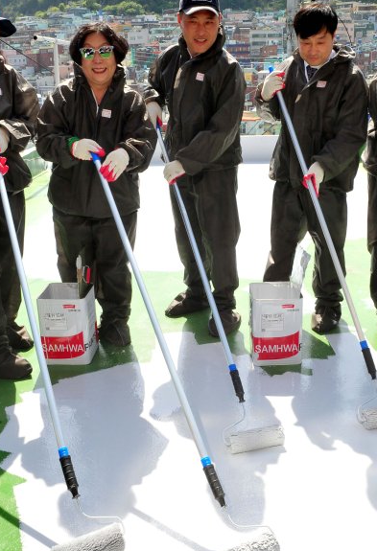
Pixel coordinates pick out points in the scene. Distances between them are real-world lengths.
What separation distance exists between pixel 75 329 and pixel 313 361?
1197mm

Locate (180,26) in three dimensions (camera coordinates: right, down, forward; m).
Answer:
(-0.04, -1.28, 2.92)

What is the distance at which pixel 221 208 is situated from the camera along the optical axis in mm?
3047

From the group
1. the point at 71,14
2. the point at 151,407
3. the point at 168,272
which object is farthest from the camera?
the point at 71,14

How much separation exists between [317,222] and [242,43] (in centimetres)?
577

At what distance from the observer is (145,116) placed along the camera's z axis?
2824mm

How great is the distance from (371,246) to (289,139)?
0.72 meters

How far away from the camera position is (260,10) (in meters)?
13.9

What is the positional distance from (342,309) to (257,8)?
12.9m

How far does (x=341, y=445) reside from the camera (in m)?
2.31

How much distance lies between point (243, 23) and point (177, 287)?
8.16m

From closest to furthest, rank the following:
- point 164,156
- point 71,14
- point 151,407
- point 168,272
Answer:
point 151,407 → point 164,156 → point 168,272 → point 71,14

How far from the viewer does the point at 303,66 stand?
2912mm

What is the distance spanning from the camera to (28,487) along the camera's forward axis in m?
2.15

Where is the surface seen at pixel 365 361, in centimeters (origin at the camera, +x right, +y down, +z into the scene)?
(87, 42, 283)

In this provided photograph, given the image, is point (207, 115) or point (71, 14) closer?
point (207, 115)

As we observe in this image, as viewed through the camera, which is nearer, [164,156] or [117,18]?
[164,156]

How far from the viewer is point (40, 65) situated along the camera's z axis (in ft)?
19.5

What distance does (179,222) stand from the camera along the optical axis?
331 cm

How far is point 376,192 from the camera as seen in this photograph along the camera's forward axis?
297cm

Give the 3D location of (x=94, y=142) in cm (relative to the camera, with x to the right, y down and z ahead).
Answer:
(-43, -61, 263)

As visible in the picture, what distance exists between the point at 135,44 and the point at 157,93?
105 inches

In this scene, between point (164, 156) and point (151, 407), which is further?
point (164, 156)
